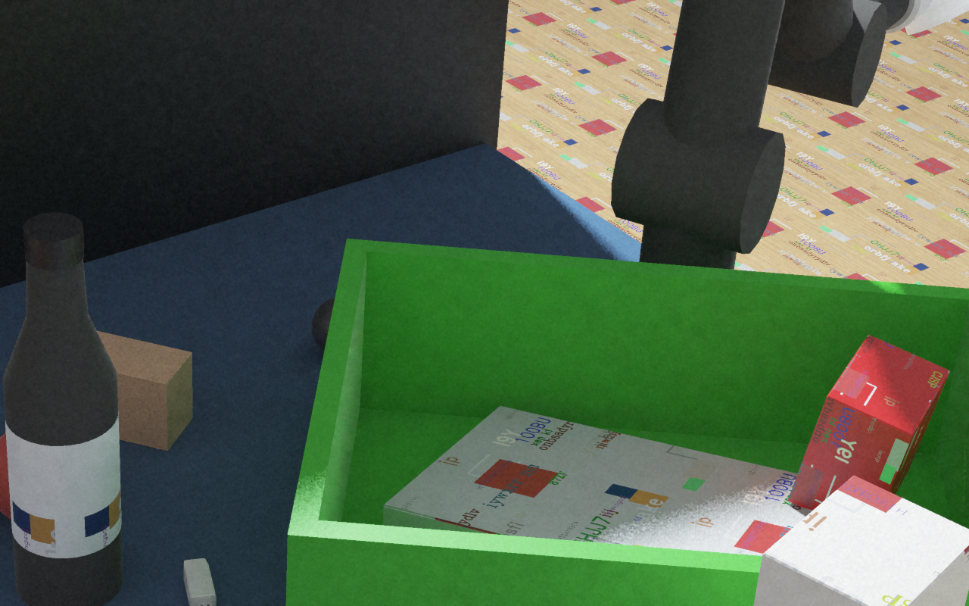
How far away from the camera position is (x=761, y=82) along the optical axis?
4.325ft

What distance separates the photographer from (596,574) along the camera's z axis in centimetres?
104.8

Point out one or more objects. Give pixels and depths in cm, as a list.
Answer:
- box (870, 423): 115.8 cm

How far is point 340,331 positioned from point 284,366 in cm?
19.1

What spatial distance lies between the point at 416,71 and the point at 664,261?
32.8 centimetres

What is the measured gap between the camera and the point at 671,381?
132.8 cm

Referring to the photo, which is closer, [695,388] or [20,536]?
[20,536]

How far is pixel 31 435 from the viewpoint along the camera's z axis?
1.101 m

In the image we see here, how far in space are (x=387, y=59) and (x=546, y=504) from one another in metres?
0.498

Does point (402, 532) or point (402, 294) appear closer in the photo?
point (402, 532)

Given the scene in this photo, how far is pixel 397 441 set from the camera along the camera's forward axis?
4.330 ft

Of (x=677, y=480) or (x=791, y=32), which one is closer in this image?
(x=677, y=480)

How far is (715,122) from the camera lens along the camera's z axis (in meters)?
1.315

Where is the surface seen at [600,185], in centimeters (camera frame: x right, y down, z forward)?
(20.3, -20.5, 364.6)

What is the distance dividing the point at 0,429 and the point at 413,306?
27.0 centimetres

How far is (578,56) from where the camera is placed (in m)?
4.098

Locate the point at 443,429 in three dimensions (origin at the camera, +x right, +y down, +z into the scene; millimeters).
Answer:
(-26, 81, 1335)

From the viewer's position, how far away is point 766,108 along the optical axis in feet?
12.971
